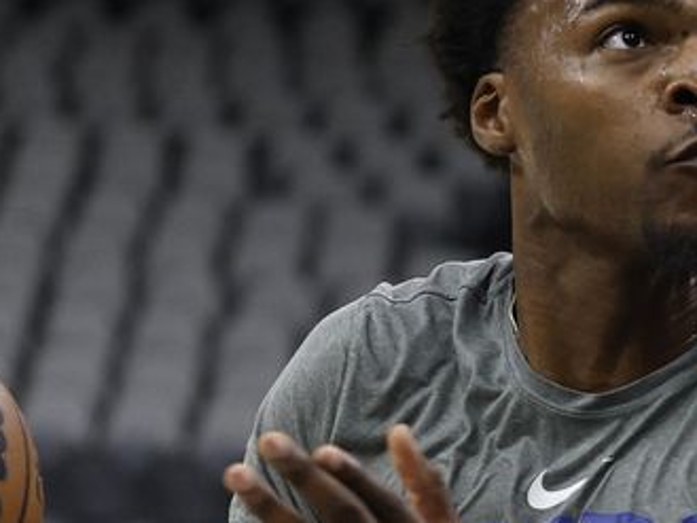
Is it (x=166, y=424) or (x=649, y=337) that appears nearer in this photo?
(x=649, y=337)

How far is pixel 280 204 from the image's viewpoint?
9777 millimetres

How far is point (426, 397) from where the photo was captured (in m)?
2.23

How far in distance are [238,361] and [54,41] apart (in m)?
2.92

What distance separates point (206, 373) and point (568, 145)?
6.90m

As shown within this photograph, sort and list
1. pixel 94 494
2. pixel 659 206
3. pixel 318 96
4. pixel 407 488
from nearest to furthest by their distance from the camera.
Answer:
pixel 407 488 → pixel 659 206 → pixel 94 494 → pixel 318 96

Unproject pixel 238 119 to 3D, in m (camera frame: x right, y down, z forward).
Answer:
(-0.46, -0.60, 10.80)

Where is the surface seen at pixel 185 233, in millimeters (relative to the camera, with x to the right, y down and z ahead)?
(-607, -103, 9583)

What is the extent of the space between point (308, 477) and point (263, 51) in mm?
9644

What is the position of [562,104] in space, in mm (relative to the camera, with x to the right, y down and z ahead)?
(175, -128, 2102)

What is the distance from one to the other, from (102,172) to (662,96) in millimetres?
8213

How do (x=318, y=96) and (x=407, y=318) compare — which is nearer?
(x=407, y=318)

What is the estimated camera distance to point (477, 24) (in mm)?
2290

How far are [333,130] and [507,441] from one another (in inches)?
333

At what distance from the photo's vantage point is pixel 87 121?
10.6m

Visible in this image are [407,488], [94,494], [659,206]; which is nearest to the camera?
[407,488]

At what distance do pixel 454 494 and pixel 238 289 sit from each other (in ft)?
23.9

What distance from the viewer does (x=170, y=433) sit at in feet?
28.0

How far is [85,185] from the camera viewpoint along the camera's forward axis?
10.1 m

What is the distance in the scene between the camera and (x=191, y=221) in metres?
9.64

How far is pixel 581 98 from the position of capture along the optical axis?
2.08 m

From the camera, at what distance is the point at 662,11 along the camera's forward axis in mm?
2069

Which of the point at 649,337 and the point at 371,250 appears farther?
the point at 371,250
